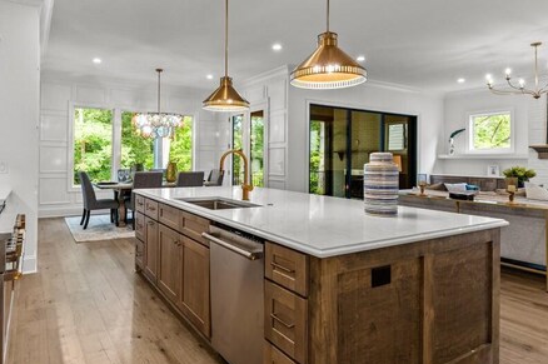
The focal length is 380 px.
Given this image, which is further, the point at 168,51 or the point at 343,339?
the point at 168,51

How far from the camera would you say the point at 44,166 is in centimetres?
719

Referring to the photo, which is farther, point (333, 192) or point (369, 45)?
point (333, 192)

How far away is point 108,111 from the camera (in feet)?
26.1

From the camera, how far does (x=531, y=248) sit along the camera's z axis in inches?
161

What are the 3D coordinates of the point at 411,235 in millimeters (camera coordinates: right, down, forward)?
(617, 241, 1798)

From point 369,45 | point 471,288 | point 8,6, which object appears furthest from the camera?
point 369,45

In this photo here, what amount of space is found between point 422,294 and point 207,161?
773cm

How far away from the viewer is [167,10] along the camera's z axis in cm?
418

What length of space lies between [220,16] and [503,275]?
4.24 meters

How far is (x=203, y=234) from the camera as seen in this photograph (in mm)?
2353

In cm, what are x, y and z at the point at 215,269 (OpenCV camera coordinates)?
(-34, 51, 224)

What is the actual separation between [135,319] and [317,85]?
221 centimetres

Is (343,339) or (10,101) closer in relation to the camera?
(343,339)

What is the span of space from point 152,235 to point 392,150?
6757 millimetres

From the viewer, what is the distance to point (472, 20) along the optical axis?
4.63 m

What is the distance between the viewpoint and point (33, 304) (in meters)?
3.07

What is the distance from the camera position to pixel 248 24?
4.67 m

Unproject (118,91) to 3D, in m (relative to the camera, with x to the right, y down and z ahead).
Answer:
(-3.35, -1.94, 7.97)

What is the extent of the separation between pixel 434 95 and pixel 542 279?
5981mm

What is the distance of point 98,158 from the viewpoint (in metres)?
7.89

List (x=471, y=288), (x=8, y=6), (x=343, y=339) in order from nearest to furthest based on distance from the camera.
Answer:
(x=343, y=339)
(x=471, y=288)
(x=8, y=6)

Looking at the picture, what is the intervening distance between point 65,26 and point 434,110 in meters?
7.90
